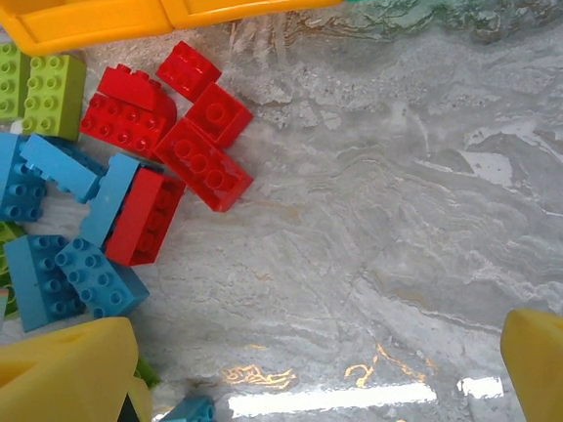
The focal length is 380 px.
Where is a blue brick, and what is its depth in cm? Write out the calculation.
Position in the image: (44, 294)
Opposite edges: (31, 236), (54, 320)
Apparent span = sqrt((54 - 31)**2 + (320 - 236)**2) = 87 px
Physical span ~ 6.2 cm
Depth = focal length * physical span / apparent span = 380 * 6.2 / 87 = 27.1 cm
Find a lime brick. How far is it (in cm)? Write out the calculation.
Position in the image: (53, 104)
Opposite edges: (49, 135), (59, 54)
Apparent span = sqrt((59 - 49)**2 + (135 - 54)**2) = 82 px
Physical span ~ 6.2 cm
Depth = focal length * physical span / apparent span = 380 * 6.2 / 82 = 28.7 cm
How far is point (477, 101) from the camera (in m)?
0.26
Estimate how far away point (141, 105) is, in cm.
26.1
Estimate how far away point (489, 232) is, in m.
0.24
